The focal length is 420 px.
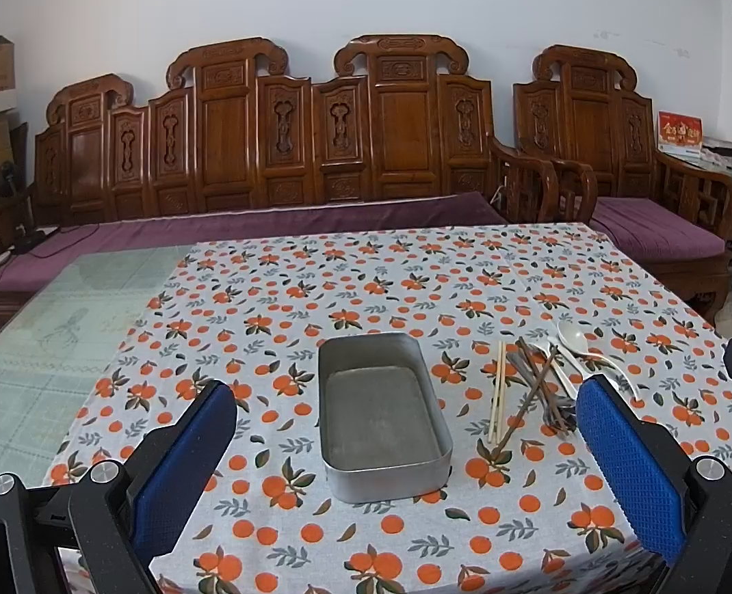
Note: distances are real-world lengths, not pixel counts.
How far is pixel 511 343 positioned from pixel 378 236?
46.2 cm

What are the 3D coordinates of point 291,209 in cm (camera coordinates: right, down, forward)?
(-28.0, -32.2, 153.2)

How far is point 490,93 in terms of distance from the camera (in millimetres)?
1473

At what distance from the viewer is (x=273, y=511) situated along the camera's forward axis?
0.366 metres

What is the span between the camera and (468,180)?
1.556 m

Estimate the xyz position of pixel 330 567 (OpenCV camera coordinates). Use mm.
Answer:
(-36, 236, 313)

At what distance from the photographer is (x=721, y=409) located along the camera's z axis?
39.4 cm

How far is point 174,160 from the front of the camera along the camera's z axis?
5.024 feet

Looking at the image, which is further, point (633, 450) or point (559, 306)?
point (559, 306)

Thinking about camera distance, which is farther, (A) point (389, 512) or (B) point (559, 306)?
(B) point (559, 306)

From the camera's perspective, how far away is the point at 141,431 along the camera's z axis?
1.490ft

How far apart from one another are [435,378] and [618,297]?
40.2cm

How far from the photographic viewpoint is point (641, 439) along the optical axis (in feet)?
0.257

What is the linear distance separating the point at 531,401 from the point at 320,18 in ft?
5.145

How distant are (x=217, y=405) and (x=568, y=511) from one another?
370mm

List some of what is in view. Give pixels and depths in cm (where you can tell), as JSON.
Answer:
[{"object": "tablecloth", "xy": [380, 290], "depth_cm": 74.2}, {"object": "carved wooden sofa", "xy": [269, 155], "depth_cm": 153.3}, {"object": "glass-topped table", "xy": [63, 331]}, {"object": "empty rectangular metal tray", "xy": [332, 372]}]

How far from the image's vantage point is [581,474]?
0.370 meters

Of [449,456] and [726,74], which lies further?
[726,74]
